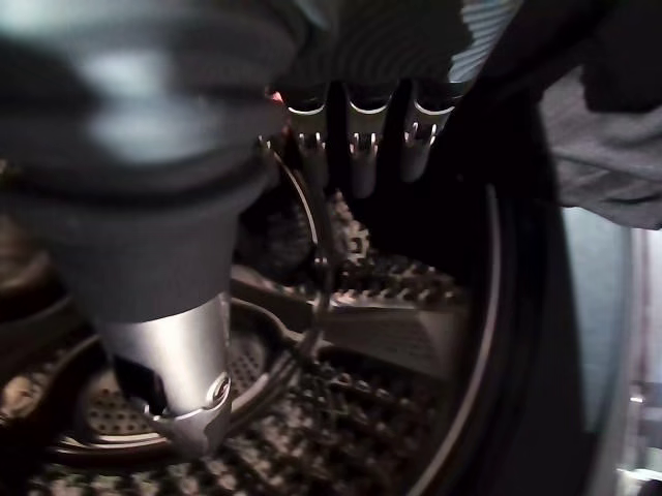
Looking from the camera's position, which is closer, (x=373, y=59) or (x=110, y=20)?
(x=110, y=20)

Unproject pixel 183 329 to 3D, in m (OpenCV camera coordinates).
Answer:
(-0.029, 0.014, 0.072)

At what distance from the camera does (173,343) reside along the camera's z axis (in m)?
0.07

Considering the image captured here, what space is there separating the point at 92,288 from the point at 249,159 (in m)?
0.04

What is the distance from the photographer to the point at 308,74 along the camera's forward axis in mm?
77

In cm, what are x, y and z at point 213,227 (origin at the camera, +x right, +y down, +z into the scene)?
(-1.9, -0.7, 6.2)

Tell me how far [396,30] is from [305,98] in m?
0.04

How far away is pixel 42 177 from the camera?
0.05m

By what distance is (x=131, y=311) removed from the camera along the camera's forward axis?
0.07m

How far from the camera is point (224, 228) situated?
64 mm

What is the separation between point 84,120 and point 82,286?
0.110 feet

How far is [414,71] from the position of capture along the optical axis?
7.8 centimetres

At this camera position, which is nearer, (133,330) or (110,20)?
(110,20)

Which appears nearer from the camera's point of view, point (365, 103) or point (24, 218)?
point (24, 218)

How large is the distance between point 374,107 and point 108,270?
98mm

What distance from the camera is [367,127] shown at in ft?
0.41

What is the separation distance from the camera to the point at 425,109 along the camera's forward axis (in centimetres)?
11.0
